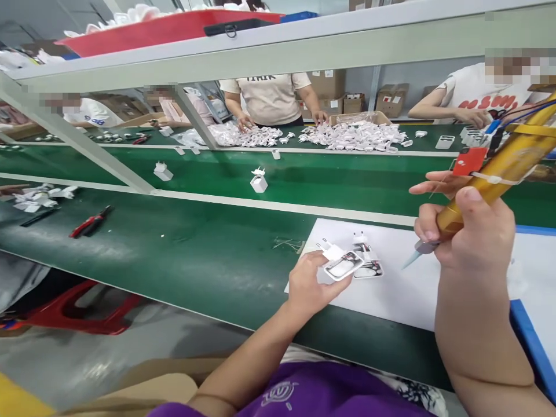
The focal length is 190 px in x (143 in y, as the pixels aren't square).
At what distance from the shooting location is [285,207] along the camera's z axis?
59.5 centimetres

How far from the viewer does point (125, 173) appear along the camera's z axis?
2.379ft

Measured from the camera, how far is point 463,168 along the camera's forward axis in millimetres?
127

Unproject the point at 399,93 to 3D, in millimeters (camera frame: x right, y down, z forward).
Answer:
(1477, -1863, 2052)

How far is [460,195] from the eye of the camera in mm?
117

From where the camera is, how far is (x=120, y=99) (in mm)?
4120

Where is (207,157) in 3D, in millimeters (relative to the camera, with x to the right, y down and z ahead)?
(-366, -363, 1093)

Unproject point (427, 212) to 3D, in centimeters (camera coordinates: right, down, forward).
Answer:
(15.1, 0.6, 16.7)

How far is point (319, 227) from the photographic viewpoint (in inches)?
18.64

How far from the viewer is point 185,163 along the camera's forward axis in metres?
1.081

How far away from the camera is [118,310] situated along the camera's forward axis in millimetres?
1287

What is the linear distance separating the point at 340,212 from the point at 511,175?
0.390 meters

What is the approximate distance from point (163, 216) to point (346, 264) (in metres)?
0.635

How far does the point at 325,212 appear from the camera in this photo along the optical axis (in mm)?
522

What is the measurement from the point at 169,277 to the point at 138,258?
5.47 inches

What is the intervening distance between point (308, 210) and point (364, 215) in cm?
16.4

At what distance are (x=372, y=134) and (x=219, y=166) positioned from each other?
795mm

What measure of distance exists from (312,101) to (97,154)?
0.929 metres
